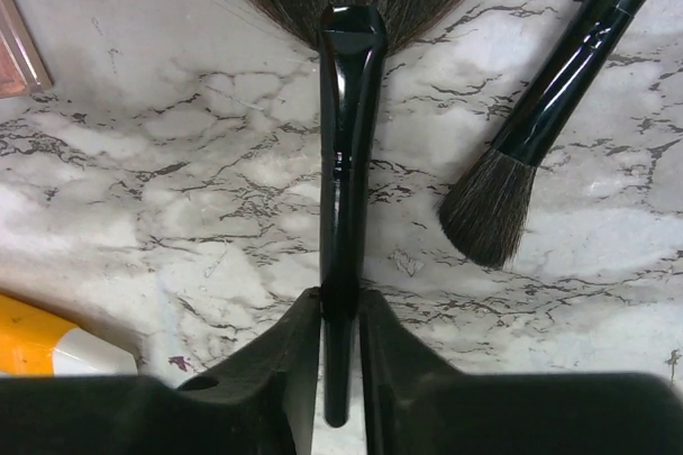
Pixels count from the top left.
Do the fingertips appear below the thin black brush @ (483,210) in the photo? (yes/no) Yes
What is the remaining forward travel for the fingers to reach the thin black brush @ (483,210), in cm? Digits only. 0.8
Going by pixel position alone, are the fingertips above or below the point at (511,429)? Above
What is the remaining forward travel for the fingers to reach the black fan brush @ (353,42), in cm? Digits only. 2.1
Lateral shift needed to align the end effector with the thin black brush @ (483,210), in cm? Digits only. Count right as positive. +4.1
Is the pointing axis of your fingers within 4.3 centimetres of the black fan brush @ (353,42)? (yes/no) No
